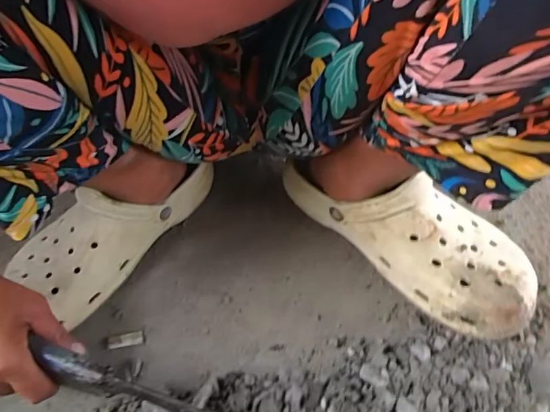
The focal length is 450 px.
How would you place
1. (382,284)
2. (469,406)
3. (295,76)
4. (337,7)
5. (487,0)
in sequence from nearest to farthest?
(487,0), (337,7), (295,76), (469,406), (382,284)

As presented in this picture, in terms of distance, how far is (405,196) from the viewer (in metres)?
0.396

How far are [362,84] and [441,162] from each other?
0.272 ft

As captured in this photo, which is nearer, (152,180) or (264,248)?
(152,180)

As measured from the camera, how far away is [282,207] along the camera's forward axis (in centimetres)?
51.4

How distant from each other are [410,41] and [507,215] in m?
0.301

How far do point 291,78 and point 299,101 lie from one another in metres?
0.018

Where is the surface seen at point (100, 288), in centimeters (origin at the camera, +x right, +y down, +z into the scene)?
(-16.4, 7.7, 41.4)

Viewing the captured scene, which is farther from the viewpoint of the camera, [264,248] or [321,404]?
[264,248]

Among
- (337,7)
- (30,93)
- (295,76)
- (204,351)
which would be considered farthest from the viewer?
(204,351)

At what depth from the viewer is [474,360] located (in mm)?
379

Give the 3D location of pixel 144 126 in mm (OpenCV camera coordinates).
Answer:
(-95, -58, 322)

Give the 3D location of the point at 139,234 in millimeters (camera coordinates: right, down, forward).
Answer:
(-135, 29, 442)

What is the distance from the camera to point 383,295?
42.7 centimetres

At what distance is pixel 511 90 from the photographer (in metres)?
0.218

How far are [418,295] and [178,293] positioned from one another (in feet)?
0.711

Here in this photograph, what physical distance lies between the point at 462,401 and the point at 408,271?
0.346 ft

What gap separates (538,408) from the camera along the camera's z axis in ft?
1.190

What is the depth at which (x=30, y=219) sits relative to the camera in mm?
296

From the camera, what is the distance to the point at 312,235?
47.8 centimetres

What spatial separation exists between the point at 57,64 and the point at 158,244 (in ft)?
0.865

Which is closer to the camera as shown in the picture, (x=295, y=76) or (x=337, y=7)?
(x=337, y=7)

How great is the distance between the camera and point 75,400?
1.202ft
